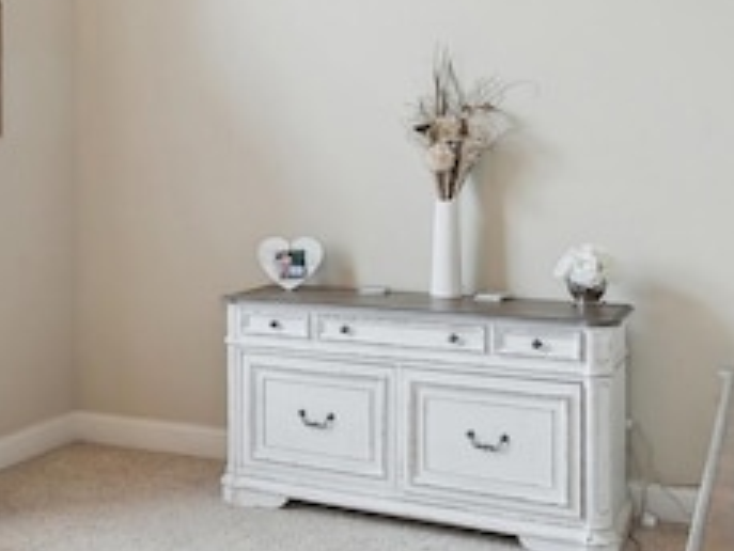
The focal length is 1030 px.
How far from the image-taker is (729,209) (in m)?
3.71

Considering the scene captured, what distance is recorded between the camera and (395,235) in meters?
4.11

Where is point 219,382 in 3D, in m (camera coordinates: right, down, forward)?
(-0.65, 0.46, 4.41)

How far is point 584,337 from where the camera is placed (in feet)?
11.1

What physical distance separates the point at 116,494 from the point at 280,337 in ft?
2.90

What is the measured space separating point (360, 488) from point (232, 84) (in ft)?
5.84

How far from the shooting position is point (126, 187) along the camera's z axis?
453cm

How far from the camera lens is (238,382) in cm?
388

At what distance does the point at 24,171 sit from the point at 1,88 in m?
0.37

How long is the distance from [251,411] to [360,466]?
0.47 meters

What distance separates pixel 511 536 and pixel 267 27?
2.23m

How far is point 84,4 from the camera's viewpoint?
455cm

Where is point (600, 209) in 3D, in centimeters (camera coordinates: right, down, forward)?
(82, -24, 385)

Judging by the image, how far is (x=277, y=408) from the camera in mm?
3815

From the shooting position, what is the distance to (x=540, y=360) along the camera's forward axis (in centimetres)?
343

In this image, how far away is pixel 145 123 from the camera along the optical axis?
448 centimetres

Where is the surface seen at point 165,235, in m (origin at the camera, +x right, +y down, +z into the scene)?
(-0.90, -0.18, 4.48)

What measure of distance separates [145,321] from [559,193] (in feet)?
6.12
